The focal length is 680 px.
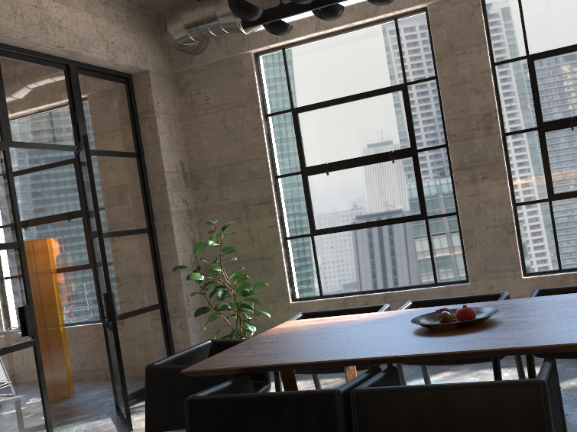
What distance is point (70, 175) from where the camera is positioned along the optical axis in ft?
25.8

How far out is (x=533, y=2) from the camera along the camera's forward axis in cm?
577

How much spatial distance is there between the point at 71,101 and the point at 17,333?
6.87 feet

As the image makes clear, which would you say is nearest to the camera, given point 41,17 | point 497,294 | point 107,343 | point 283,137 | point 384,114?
point 497,294

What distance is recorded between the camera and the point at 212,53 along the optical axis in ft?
22.6

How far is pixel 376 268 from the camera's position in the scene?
644 cm

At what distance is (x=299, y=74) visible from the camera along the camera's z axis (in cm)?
667

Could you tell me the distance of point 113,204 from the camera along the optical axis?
634 centimetres

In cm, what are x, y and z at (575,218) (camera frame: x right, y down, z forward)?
(245, 2, 570)

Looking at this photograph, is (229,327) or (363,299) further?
(229,327)

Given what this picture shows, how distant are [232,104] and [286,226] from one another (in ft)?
4.45

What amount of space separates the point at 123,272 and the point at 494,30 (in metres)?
3.99

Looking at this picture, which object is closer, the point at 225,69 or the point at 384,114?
the point at 384,114

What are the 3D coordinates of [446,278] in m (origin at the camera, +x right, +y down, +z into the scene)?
(1.45, 0.57, 6.17)

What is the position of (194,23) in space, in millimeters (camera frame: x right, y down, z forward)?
(-860, -1769, 6281)

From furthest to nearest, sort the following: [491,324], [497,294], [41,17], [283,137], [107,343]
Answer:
[283,137], [107,343], [41,17], [497,294], [491,324]

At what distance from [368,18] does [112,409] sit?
4229 mm

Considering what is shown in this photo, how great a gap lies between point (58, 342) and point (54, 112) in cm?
246

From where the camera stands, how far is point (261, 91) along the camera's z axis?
22.4 ft

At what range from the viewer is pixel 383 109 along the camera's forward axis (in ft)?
20.8

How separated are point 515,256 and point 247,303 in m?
2.69

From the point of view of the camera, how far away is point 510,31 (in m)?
5.85

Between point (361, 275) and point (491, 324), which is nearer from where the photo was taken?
point (491, 324)
